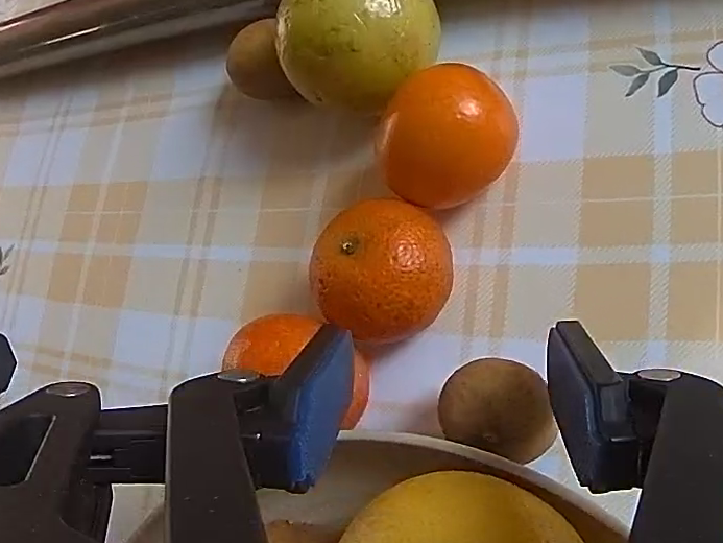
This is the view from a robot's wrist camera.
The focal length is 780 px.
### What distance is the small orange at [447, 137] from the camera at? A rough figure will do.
193 mm.

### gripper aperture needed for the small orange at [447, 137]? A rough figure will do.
I'd estimate 38 mm.

